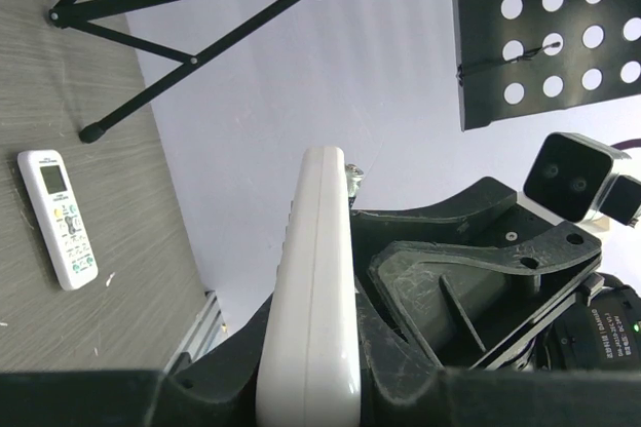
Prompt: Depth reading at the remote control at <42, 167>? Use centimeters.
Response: 40.2

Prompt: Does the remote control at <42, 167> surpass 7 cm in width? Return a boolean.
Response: False

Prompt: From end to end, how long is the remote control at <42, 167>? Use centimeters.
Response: 13.0

